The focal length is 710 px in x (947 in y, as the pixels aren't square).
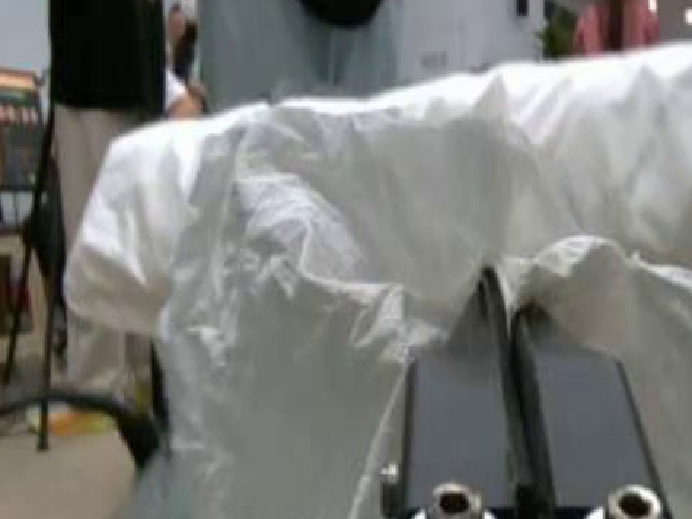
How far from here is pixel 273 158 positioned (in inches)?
7.75

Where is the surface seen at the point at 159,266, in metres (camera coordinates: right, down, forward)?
(-0.210, 0.008, 0.863)

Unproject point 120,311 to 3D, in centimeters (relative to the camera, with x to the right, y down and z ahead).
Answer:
(-27.3, 5.1, 92.8)

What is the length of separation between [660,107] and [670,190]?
0.05 m

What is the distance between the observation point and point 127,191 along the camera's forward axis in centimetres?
92.7

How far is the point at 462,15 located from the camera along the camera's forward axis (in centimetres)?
466.1

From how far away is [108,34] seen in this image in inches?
74.71

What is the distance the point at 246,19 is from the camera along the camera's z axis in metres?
1.22

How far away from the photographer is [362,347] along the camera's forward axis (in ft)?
0.54

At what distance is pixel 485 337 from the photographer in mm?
131

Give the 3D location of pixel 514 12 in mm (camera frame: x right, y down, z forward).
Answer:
(1153, -1247, 4822)

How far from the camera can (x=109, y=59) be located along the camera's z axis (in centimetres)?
189.9

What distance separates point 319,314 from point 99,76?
1852 mm

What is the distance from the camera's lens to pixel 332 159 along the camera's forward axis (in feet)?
0.64
